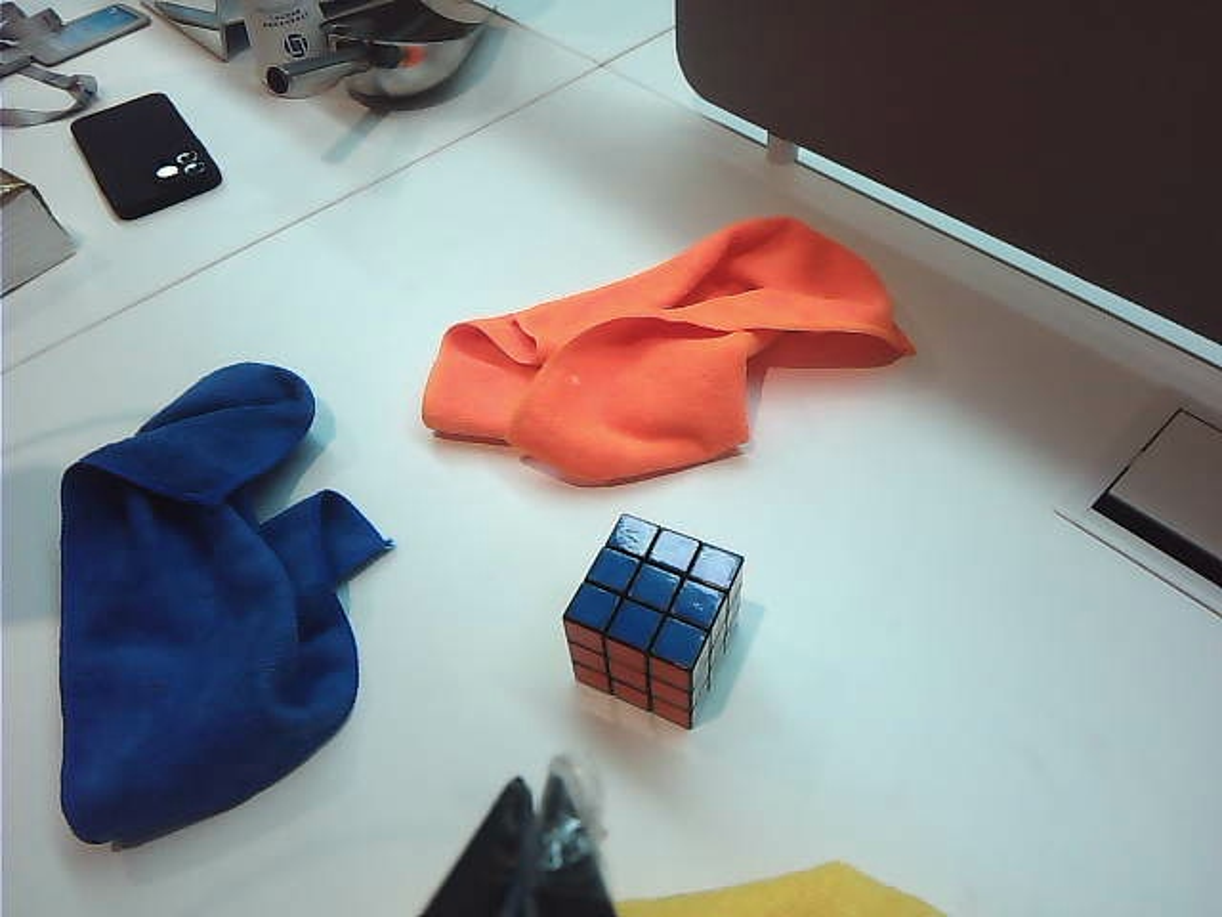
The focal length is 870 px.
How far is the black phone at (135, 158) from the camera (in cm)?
65.9
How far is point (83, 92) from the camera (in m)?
0.754
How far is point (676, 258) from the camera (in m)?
0.545
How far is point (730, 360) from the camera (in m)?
0.459
